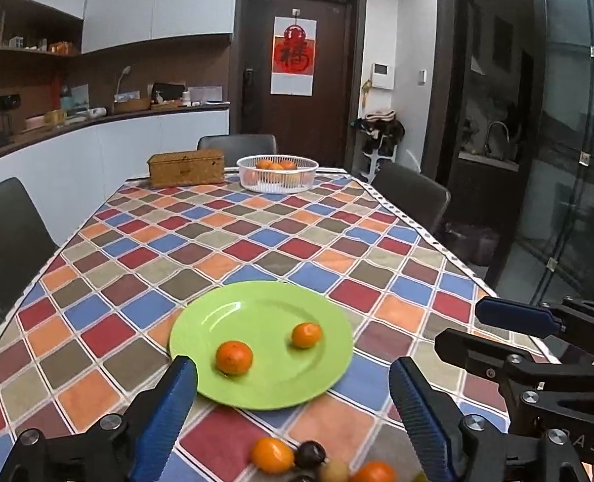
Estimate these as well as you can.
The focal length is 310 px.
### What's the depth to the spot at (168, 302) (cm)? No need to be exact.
Somewhere near 43 centimetres.

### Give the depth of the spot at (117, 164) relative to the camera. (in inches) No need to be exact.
The depth is 70 inches.

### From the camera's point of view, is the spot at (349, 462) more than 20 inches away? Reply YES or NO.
NO

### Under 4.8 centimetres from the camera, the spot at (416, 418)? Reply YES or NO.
NO

